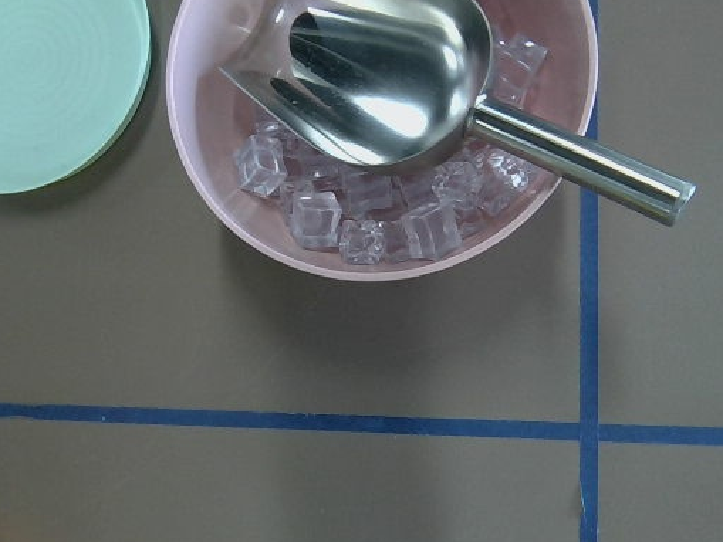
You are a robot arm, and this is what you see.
the depth at the pink bowl located at column 181, row 88 (centimetres)? Return JSON.
Answer:
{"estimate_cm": 33}
is the metal scoop located at column 389, row 67 further away than 10 centimetres from cam
Return JSON.
Answer:
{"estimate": true}
Measure how much further back the pale green plate located at column 20, row 61 is relative to pixel column 323, row 144. Use centimetres. Return JSON.
Answer:
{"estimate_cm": 13}
Estimate the camera's range to pixel column 47, row 378. Use centimetres. Return JSON.
Answer:
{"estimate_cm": 41}
Give an estimate of the distance between the pink bowl located at column 181, row 88 and the metal scoop located at column 389, row 67. Use centimetres. Return JSON.
Answer:
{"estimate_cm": 10}
Is pixel column 192, row 274 out past 20 centimetres from the camera? Return JSON.
Answer:
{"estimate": true}
In this picture, how far from the camera is pixel column 628, row 19 (centimetres)? Return JSON.
Answer:
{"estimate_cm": 39}
